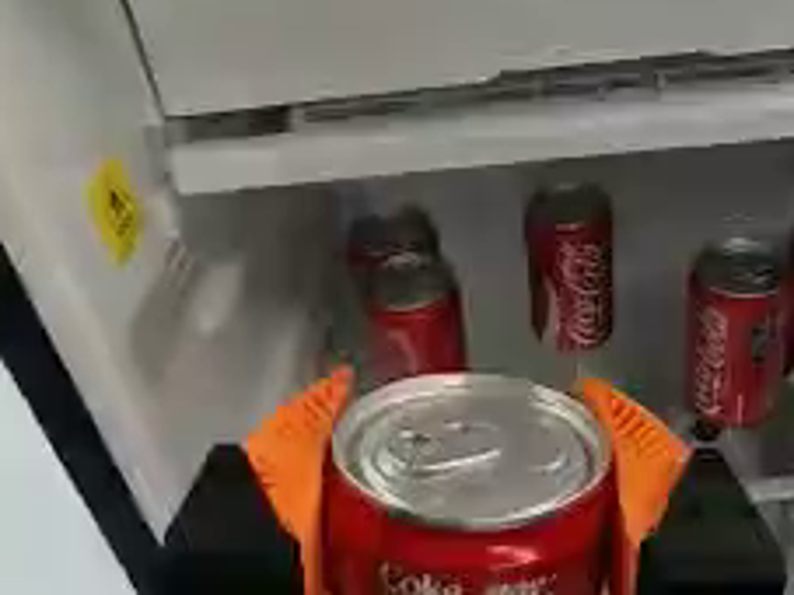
depth of the red soda can at [736, 292] ... 473 millimeters.
length estimate for the red soda can at [736, 292] ... 115 millimeters.
the red soda can at [736, 292] width, estimated ... 53 millimeters.
